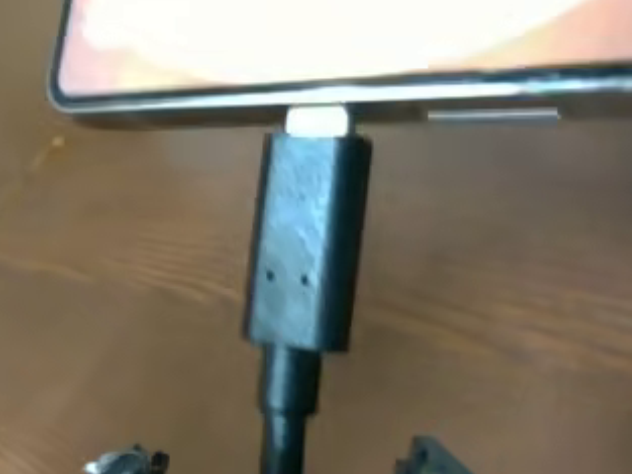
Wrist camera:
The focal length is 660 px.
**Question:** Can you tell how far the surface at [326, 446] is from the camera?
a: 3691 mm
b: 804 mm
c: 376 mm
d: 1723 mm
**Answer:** c: 376 mm

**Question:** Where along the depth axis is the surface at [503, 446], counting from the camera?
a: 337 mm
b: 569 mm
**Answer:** a: 337 mm

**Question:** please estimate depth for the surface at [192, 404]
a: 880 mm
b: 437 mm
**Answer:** b: 437 mm

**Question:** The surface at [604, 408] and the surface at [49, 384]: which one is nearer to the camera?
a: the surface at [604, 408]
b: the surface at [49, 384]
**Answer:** a: the surface at [604, 408]

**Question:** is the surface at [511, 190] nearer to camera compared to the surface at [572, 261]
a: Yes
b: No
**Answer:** b: No

